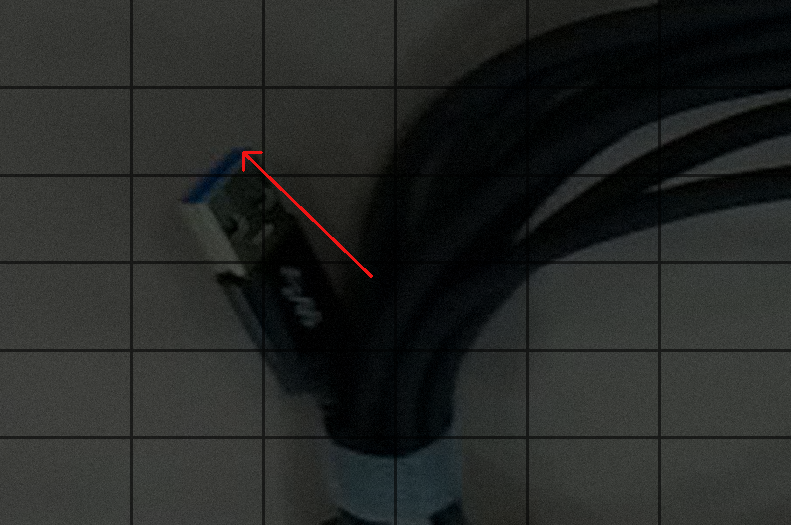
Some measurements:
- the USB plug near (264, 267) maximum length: 3 cm.
